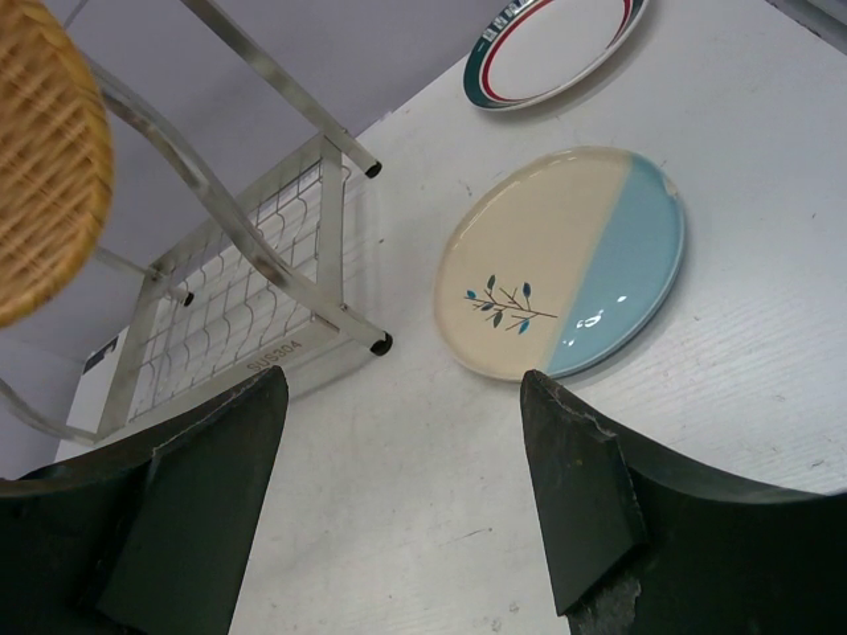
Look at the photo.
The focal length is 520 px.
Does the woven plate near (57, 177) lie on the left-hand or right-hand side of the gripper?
Left
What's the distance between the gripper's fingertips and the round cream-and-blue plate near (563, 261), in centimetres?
27.5 cm
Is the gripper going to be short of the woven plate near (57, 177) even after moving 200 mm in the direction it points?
No
